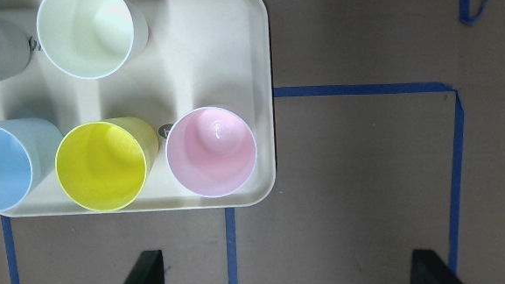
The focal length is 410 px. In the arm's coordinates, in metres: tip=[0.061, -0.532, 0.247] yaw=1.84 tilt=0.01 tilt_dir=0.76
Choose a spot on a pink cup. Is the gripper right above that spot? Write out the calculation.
Pink cup: pixel (211, 147)
Going straight down, the gripper lands at: (273, 139)
Gap right in the image ~ -0.064 m
Gap up in the image ~ -0.008 m
Image right, in the arm's axes = (cos(yaw), sin(yaw)) = (cos(1.84), sin(1.84)) = (-0.266, 0.964)
Image up, in the arm's axes = (-sin(yaw), cos(yaw)) = (-0.964, -0.266)
Move = gap right * image right + gap up * image up = -0.064 * (-0.266, 0.964) + (-0.008) * (-0.964, -0.266) = (0.025, -0.060) m
Goal = tip + move = (0.061, -0.532) + (0.025, -0.060) = (0.086, -0.592) m
Length of the move = sqrt(0.025**2 + (-0.060)**2) = 0.065 m
Lined up (within 0.02 m)? 0.065 >= 0.02, so no
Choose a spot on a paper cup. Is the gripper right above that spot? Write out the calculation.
Paper cup: pixel (104, 160)
Going straight down, the gripper lands at: (273, 139)
Gap right in the image ~ -0.165 m
Gap up in the image ~ -0.014 m
Image right, in the arm's axes = (cos(yaw), sin(yaw)) = (cos(1.84), sin(1.84)) = (-0.266, 0.964)
Image up, in the arm's axes = (-sin(yaw), cos(yaw)) = (-0.964, -0.266)
Move = gap right * image right + gap up * image up = -0.165 * (-0.266, 0.964) + (-0.014) * (-0.964, -0.266) = (0.057, -0.155) m
Goal = tip + move = (0.061, -0.532) + (0.057, -0.155) = (0.118, -0.687) m
Length of the move = sqrt(0.057**2 + (-0.155)**2) = 0.165 m
Lined up (within 0.02 m)? 0.165 >= 0.02, so no
